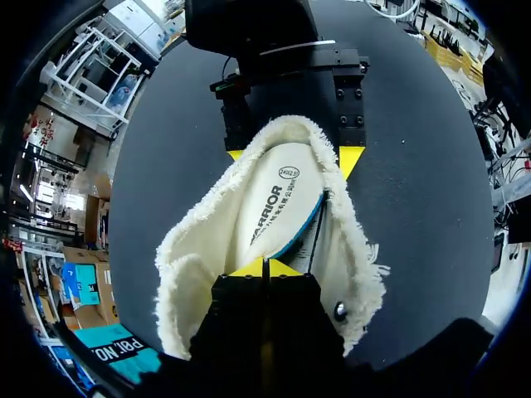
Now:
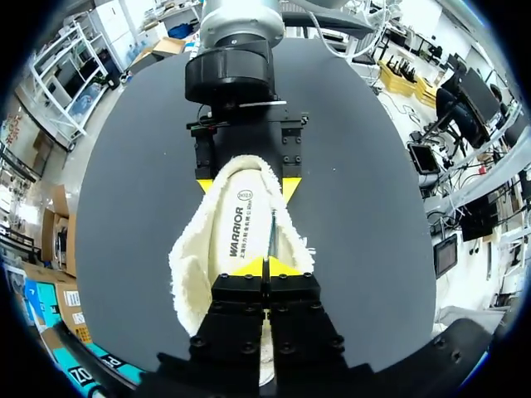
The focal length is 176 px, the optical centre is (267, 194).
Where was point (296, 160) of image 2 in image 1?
[357, 122]
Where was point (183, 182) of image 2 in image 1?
[215, 156]
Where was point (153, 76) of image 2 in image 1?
[182, 54]
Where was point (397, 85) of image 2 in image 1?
[444, 58]
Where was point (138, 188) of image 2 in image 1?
[167, 167]
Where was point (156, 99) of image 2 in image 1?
[186, 73]
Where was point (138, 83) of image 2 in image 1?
[167, 62]
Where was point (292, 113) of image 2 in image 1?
[346, 56]
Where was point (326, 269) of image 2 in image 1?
[387, 273]
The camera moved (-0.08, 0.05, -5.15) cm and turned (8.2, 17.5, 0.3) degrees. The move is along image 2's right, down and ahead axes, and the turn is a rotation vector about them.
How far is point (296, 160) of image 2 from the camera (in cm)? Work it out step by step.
Match in image 1: (357, 122)
Lens distortion: too large to triangulate
Depth by eye ~ 17.5 cm
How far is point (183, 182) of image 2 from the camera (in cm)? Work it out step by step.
Match in image 1: (215, 156)
Lens distortion: too large to triangulate
Depth by eye ~ 22.2 cm
